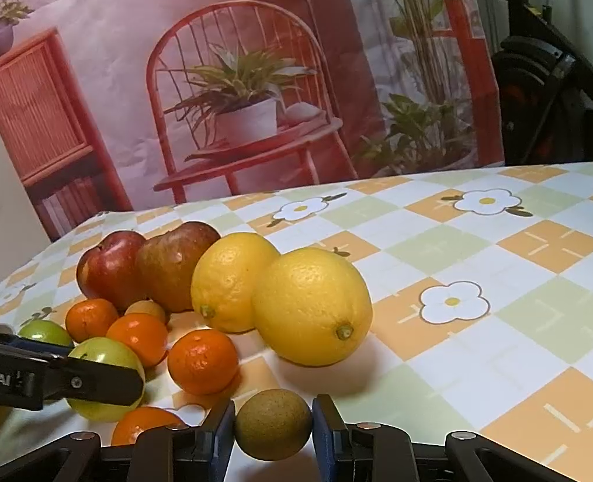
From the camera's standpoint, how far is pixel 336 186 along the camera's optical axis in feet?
1.540

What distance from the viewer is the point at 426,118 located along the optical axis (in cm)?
109.3

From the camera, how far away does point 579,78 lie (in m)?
0.915

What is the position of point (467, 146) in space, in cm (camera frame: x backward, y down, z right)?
(-115.1, -27.7, 47.8)

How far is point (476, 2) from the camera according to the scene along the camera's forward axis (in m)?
1.018

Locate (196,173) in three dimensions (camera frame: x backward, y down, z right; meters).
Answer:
(-0.964, -0.156, -0.224)

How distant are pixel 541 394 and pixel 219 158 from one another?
896 mm

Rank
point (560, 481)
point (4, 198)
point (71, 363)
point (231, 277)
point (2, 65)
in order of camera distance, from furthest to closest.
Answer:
point (4, 198) → point (2, 65) → point (231, 277) → point (71, 363) → point (560, 481)

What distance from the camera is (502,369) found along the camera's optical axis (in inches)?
6.79

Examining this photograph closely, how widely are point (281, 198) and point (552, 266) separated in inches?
12.26

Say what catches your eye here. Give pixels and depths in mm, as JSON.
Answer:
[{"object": "small brown round fruit", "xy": [272, 425], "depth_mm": 119}]

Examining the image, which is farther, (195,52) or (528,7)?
(528,7)

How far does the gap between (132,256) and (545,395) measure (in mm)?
284

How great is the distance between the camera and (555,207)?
29.2 cm

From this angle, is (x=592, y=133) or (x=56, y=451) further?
(x=592, y=133)

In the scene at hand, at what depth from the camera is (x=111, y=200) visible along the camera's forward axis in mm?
909

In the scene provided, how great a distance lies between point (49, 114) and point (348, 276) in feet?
2.856

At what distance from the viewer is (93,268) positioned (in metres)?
0.303
